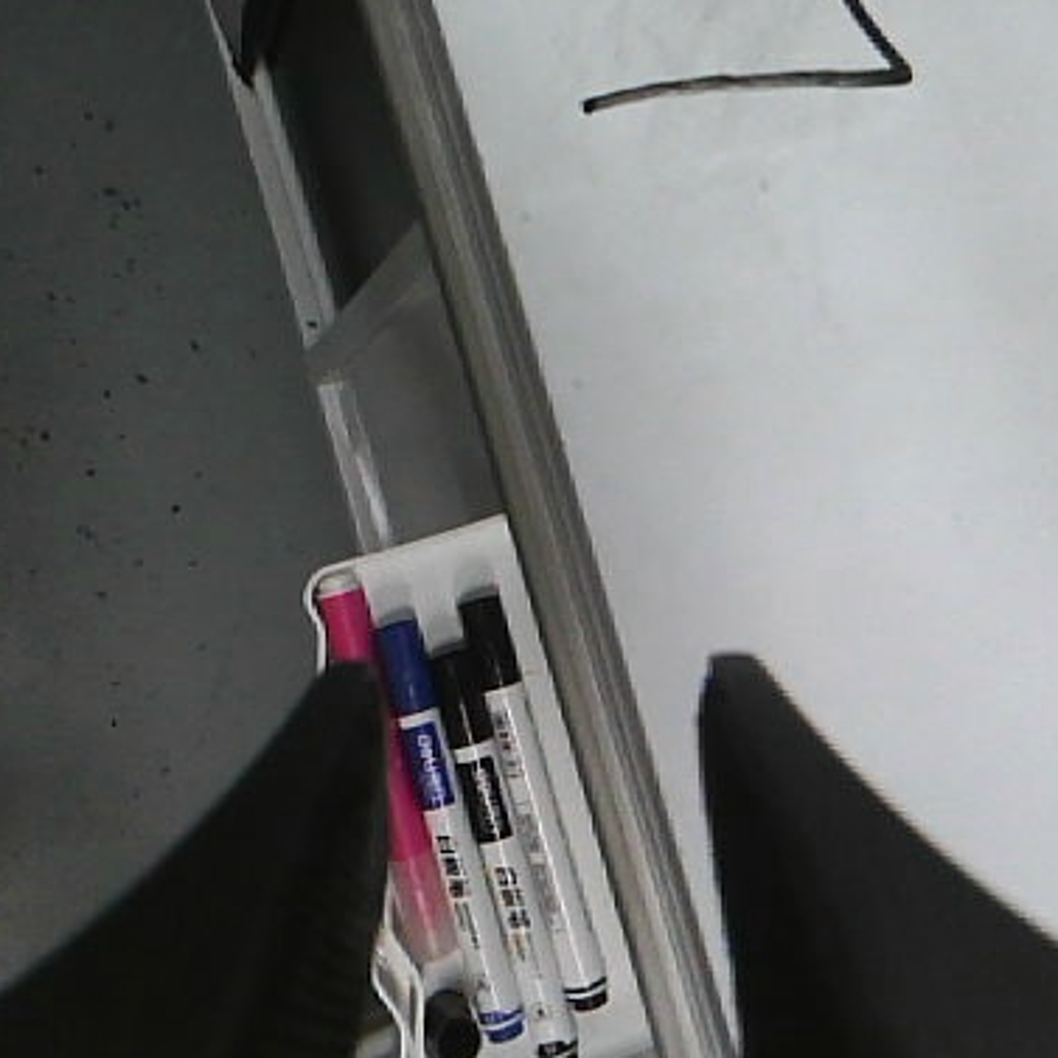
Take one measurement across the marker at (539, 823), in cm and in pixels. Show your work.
Real size ≈ 14.4 cm
Edges: (474, 596), (593, 1009)
Size in the image = √((593 − 474)² + (1009 − 596)²) = 430 px
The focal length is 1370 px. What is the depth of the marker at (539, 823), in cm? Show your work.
Depth = focal length × real size ÷ size in the image = 1370 × 14.4 ÷ 430 = 45.9 cm
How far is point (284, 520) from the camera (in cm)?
111.5
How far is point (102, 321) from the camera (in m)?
1.094
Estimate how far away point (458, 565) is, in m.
0.474
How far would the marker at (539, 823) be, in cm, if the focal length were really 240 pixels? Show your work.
Depth = focal length × real size ÷ size in the image = 240 × 14.4 ÷ 430 = 8.0 cm
